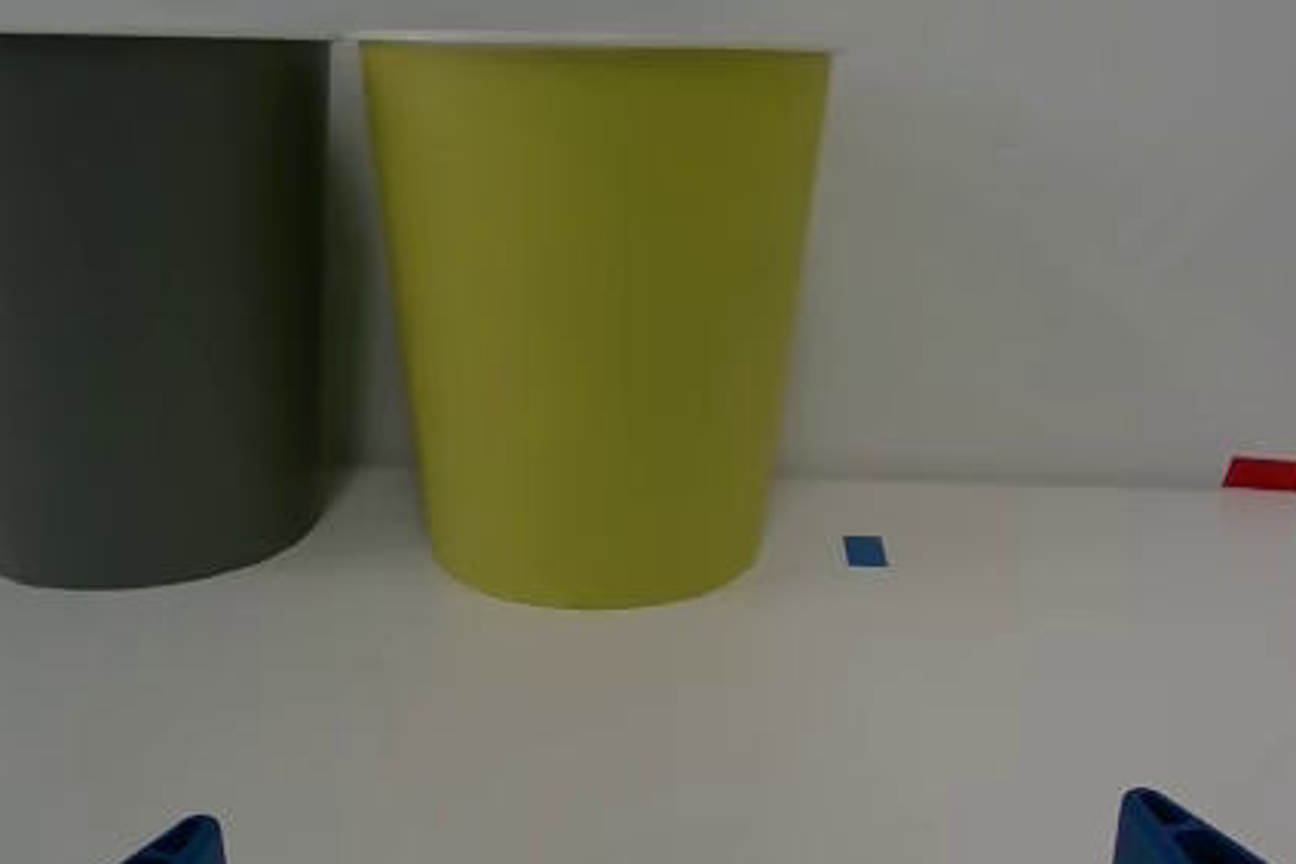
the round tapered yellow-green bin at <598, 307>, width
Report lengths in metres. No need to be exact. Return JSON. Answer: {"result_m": 0.16}
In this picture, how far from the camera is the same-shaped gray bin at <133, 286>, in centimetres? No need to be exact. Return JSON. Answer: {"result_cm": 47}
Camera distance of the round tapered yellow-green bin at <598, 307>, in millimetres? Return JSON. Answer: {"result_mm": 456}
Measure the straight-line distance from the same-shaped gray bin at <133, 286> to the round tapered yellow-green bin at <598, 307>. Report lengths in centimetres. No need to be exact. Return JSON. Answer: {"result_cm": 18}
